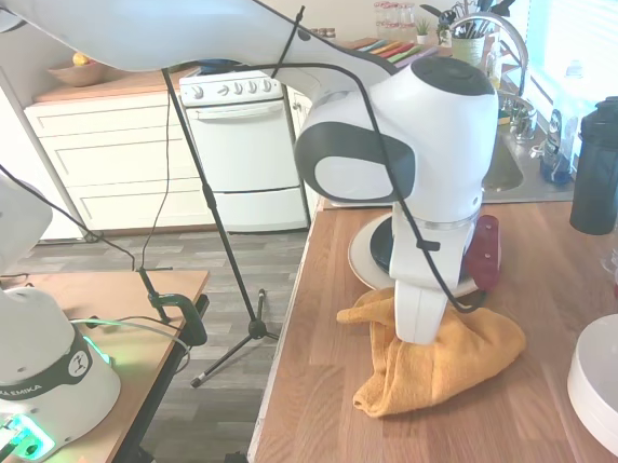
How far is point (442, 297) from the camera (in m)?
0.40
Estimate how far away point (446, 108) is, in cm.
32.7
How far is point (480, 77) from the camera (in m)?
0.35
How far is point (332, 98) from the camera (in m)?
0.39
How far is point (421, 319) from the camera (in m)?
0.41
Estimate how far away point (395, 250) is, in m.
0.40
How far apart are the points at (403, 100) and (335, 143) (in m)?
0.07
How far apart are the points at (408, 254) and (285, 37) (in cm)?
24.6
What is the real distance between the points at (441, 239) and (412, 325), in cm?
9.2
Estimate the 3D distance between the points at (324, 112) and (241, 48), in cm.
12.1
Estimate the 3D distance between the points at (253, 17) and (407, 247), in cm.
26.4
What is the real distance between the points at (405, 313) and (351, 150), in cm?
17.3
